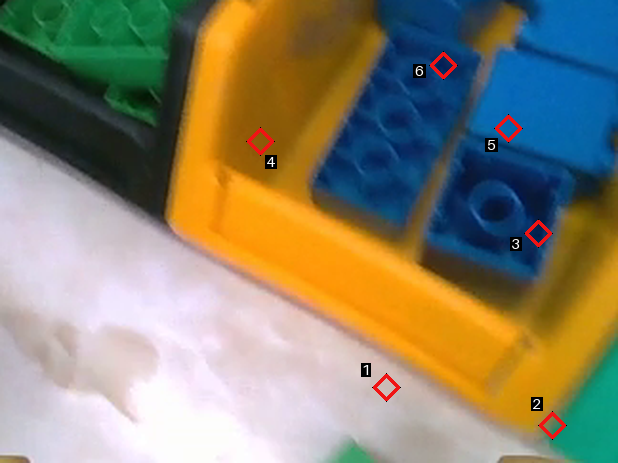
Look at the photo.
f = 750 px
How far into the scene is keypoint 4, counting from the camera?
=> Keypoint 4 sits about 23.8 centimetres away.
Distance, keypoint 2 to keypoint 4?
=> About 11.8 centimetres apart.
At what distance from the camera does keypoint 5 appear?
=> That's 22.4 centimetres.
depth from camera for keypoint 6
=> The camera is 24.7 centimetres from keypoint 6.
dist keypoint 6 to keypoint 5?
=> Close to 3.6 centimetres.
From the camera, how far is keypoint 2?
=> It's about 19.6 centimetres away.
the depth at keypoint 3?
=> 20.4 centimetres from the camera.
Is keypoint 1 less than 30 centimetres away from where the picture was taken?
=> Yes.
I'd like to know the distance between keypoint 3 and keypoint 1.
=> I get 7.0 centimetres.
